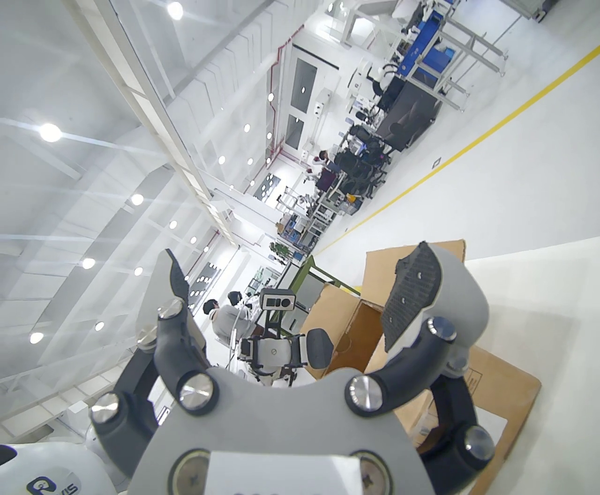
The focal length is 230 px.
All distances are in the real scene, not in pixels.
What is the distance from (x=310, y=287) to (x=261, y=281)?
4.936 metres

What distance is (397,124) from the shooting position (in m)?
3.928

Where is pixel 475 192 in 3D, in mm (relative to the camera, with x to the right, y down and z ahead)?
(1409, -358, 1626)

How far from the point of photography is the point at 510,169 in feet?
4.521

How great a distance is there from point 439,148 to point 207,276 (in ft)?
21.928

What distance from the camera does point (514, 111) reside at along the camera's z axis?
5.240ft

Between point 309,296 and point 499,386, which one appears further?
point 309,296

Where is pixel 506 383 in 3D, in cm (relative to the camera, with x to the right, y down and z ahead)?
(27.2, 18.1, 25.4)

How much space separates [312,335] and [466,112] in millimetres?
3369

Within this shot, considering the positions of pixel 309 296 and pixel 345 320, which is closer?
pixel 345 320

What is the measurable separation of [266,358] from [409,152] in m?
4.603

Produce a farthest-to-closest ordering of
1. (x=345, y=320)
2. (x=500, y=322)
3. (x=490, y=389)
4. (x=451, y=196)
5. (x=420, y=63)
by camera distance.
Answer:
(x=420, y=63), (x=451, y=196), (x=345, y=320), (x=500, y=322), (x=490, y=389)

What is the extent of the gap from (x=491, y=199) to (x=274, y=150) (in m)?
6.297

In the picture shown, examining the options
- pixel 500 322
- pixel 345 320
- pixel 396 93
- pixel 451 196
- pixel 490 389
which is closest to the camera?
pixel 490 389

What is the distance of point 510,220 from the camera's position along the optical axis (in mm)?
1188

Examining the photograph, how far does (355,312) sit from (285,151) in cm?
700.2

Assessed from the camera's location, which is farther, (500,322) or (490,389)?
(500,322)

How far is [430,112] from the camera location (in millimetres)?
3568

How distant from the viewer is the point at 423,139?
355.4 centimetres

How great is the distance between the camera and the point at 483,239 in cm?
131.8

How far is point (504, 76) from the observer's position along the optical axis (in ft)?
6.473

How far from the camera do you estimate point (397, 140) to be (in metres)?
4.220

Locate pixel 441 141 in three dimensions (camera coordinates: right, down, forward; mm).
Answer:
(1952, -1267, 2788)
